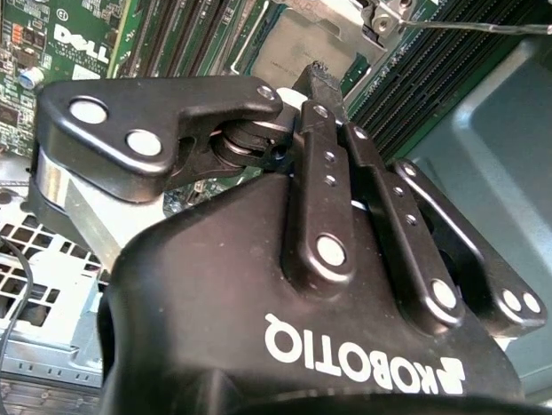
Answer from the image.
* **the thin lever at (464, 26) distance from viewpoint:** 13 cm.
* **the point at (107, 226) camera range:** 7 cm.
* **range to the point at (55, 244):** 26 cm.
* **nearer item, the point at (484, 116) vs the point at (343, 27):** The point at (343, 27).
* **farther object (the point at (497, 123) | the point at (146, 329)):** The point at (497, 123).
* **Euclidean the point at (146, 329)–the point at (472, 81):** 21 cm.
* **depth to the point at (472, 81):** 19 cm.
